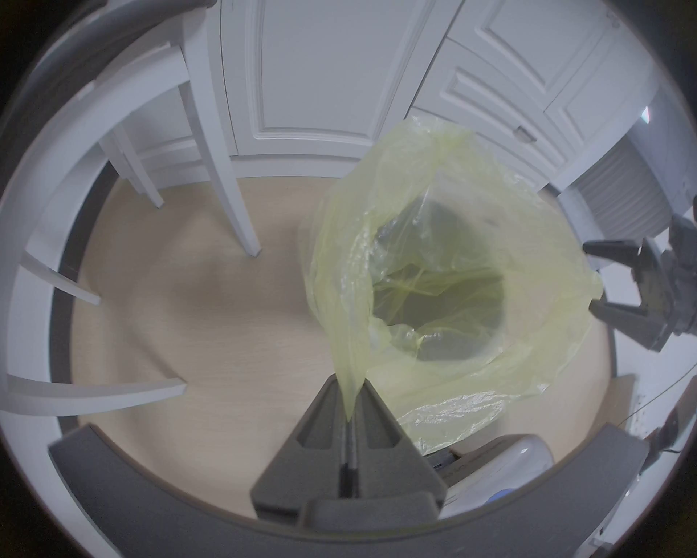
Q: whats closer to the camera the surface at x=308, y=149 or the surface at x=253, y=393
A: The surface at x=253, y=393
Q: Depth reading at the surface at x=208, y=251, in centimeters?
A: 37.8 cm
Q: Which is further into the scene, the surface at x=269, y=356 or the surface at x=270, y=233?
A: The surface at x=270, y=233
